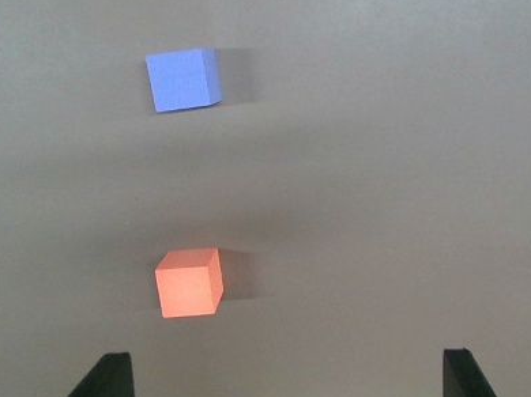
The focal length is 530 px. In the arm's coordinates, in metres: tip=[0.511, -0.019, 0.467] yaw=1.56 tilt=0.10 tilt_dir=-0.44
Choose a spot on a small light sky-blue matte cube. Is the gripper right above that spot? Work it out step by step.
Small light sky-blue matte cube: pixel (185, 80)
Spot straight below the gripper: (327, 134)
Offset right in the picture ≈ -0.147 m
Offset up in the picture ≈ 0.068 m
Picture right, in the arm's axes = (cos(yaw), sin(yaw)) = (cos(1.56), sin(1.56)) = (0.011, 1.000)
Picture up, in the arm's axes = (-sin(yaw), cos(yaw)) = (-1.000, 0.011)
Move = offset right × picture right + offset up × picture up = -0.147 × (0.011, 1.000) + 0.068 × (-1.000, 0.011) = (-0.070, -0.146) m
Target = tip + move = (0.511, -0.019) + (-0.070, -0.146) = (0.441, -0.165) m
Length of the move = √((-0.070)² + (-0.146)²) = 0.162 m
Lined up (within 0.02 m)? 0.162 ≥ 0.02, so no
